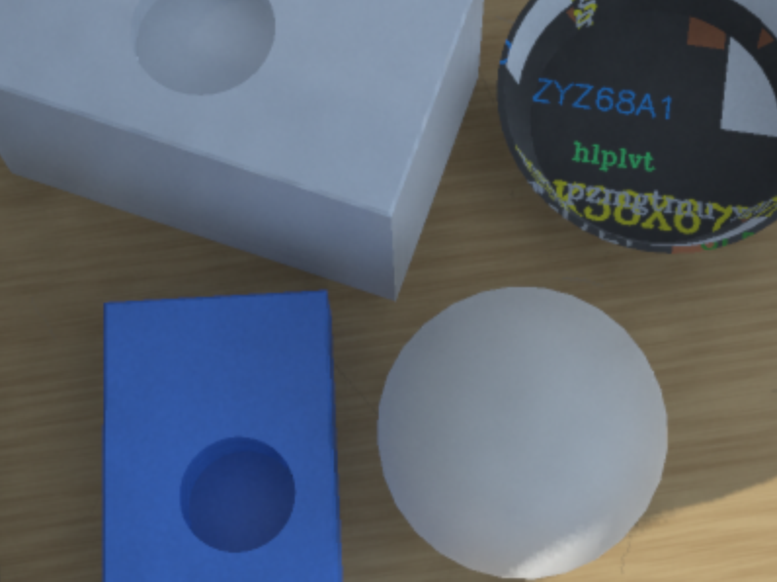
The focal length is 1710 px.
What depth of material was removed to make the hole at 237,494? 1.0 cm.
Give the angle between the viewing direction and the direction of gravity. 17°.
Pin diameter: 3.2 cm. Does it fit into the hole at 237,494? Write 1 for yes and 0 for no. 0
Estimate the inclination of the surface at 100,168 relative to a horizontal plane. 90°.
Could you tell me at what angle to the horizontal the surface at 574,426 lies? 22°.
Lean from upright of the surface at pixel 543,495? 53°.
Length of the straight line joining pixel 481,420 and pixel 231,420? 4.3 cm.
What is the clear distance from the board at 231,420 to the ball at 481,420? 0.7 cm.
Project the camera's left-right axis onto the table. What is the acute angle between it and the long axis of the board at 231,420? 87°.
